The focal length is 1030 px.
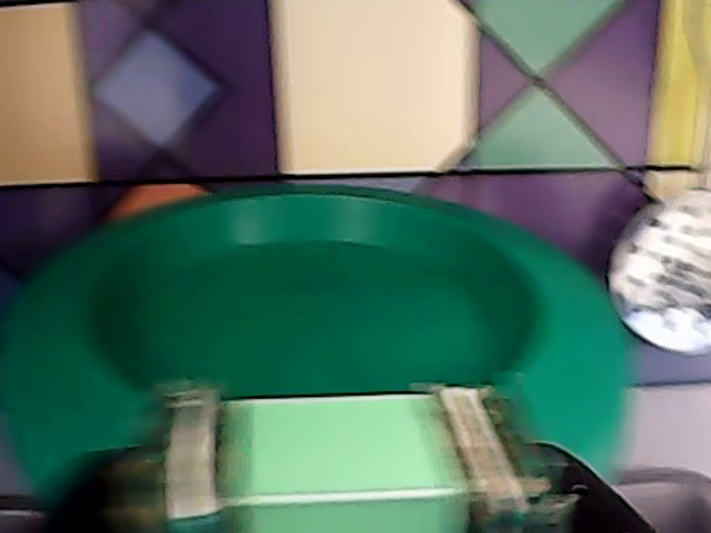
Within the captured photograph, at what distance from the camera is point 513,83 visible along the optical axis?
29.0cm

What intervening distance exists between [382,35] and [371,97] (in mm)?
18

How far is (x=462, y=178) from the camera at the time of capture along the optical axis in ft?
0.997

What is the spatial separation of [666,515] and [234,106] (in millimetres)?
178

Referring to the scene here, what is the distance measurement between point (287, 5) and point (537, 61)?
0.236ft

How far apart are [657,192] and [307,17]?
0.120 meters

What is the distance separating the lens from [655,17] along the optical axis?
0.284 m

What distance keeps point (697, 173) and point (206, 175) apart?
0.149 meters

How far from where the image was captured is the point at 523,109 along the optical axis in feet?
0.967

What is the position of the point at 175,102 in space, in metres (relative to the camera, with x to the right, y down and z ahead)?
(-0.050, -0.046, 0.286)

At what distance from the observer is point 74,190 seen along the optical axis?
297 millimetres

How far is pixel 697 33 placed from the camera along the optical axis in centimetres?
28.8

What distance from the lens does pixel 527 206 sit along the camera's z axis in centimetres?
31.0

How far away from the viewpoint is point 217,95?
28.6 centimetres

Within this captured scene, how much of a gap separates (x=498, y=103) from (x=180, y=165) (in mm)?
93

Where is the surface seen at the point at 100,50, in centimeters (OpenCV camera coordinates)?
(-6.9, -5.9, 27.9)

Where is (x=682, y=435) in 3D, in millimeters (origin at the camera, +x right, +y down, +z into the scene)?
(108, 56, 328)

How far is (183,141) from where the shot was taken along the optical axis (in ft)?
0.957
